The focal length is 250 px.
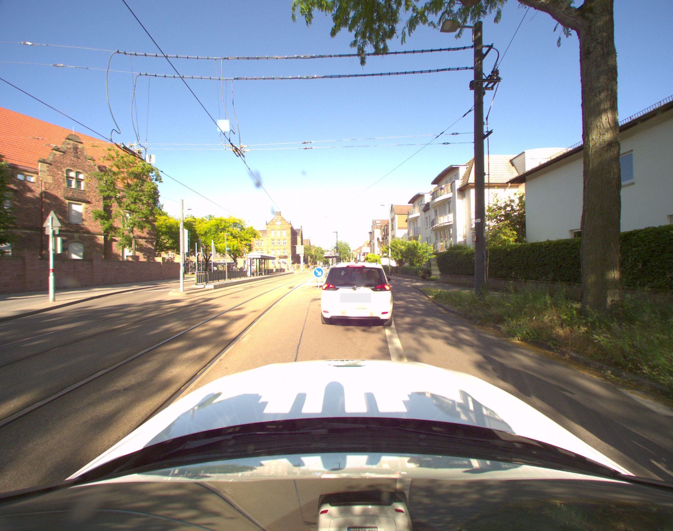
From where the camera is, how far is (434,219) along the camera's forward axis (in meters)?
28.0

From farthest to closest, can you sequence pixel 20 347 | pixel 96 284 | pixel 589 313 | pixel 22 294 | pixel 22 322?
1. pixel 96 284
2. pixel 22 294
3. pixel 22 322
4. pixel 20 347
5. pixel 589 313

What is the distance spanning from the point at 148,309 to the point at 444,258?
672 inches

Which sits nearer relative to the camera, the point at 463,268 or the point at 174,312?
the point at 174,312

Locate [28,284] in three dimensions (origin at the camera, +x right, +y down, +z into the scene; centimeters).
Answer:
(-1894, 123, 1525)

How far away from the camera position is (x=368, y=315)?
19.1 feet

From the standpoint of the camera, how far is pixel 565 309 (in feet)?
16.0

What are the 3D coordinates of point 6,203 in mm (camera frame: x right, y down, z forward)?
(-20516, -3657, 15428)

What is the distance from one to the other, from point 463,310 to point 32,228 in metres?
43.2

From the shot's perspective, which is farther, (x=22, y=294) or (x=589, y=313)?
(x=22, y=294)

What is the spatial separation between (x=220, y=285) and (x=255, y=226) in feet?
134

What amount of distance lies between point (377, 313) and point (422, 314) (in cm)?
265

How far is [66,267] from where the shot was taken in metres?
17.9

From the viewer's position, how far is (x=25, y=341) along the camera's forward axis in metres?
5.62

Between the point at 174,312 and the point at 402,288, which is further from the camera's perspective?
the point at 402,288

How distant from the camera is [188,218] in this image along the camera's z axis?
61.6 metres

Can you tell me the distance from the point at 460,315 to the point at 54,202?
43.5 meters

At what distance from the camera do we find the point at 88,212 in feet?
104

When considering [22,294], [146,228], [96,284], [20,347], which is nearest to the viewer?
[20,347]

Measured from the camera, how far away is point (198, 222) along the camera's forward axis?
180 ft

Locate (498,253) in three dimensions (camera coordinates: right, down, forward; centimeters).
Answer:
(761, -52, 1221)

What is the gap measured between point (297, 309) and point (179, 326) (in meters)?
3.48

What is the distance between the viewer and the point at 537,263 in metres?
9.86
